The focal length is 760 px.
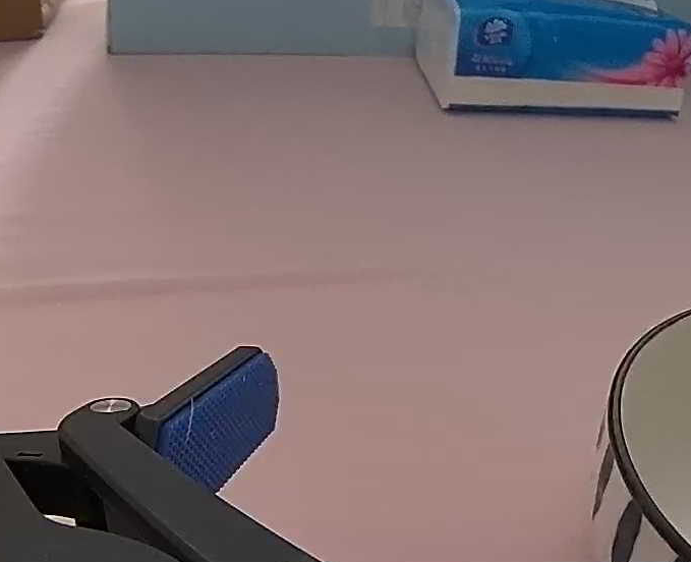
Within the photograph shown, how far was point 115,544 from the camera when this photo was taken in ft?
0.231

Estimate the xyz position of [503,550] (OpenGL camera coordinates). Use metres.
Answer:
(0.036, -0.067, -0.178)

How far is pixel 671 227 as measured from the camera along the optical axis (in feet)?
1.049

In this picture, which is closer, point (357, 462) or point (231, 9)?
point (357, 462)

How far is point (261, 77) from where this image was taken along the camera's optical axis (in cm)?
45.1

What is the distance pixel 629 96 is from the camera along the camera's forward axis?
0.416m

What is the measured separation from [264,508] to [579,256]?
0.171 m

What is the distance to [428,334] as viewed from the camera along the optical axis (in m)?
0.253

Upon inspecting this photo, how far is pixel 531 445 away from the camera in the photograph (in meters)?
0.210

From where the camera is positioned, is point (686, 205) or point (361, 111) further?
point (361, 111)

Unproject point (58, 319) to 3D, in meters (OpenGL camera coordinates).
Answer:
(-0.099, -0.015, -0.248)

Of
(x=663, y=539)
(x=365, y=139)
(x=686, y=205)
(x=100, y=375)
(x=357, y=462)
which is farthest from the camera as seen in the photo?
(x=365, y=139)

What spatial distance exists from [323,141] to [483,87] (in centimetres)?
9.8

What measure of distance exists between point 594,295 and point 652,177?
126mm

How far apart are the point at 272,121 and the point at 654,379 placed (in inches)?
11.09

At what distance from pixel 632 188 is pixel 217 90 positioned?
23.8 centimetres

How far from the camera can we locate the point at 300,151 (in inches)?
14.45

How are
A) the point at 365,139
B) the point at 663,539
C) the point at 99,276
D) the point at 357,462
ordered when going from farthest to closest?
the point at 365,139 → the point at 99,276 → the point at 357,462 → the point at 663,539

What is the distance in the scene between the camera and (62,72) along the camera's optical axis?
1.464ft

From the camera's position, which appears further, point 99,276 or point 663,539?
point 99,276

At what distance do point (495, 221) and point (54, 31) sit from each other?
1.227ft

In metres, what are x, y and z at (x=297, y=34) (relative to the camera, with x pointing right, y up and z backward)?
(-0.035, 0.159, -0.482)

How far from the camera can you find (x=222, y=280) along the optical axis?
10.75 inches
